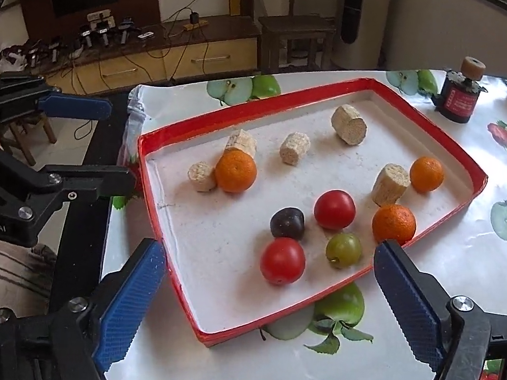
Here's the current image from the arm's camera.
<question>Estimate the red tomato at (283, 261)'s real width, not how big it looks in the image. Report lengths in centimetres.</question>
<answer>3.0</answer>
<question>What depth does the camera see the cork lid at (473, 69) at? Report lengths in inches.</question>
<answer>12.5</answer>
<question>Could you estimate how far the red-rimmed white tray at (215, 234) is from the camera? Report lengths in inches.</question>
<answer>9.2</answer>
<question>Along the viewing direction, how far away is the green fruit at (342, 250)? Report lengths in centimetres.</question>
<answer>20.5</answer>
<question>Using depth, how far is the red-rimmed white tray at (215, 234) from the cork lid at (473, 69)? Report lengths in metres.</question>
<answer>0.370</answer>
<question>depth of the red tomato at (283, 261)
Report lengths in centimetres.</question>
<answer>19.1</answer>
